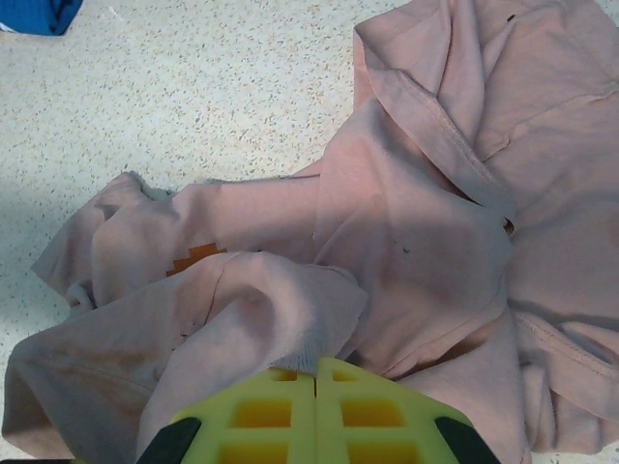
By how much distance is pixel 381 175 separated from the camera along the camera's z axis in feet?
0.772

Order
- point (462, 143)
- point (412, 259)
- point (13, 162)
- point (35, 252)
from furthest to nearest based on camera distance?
point (13, 162)
point (35, 252)
point (462, 143)
point (412, 259)

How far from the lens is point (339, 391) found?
72mm

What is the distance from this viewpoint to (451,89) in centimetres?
25.9

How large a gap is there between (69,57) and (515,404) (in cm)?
54.8

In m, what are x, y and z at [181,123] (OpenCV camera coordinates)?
(-0.122, -0.106, 0.355)

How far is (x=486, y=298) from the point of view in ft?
0.655

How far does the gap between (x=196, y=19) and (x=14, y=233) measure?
0.292 m

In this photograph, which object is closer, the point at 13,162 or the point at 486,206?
the point at 486,206

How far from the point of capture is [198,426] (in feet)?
0.200

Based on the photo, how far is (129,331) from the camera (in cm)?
24.5

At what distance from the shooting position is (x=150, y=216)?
29.2 cm

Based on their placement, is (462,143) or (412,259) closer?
(412,259)

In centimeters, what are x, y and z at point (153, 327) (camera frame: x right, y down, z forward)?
(-10.4, 6.0, 24.7)

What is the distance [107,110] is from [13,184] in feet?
0.454

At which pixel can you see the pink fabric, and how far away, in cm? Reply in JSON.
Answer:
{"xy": [416, 222], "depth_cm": 21.7}

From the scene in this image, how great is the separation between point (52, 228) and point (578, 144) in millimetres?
453

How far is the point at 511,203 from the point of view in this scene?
9.37 inches
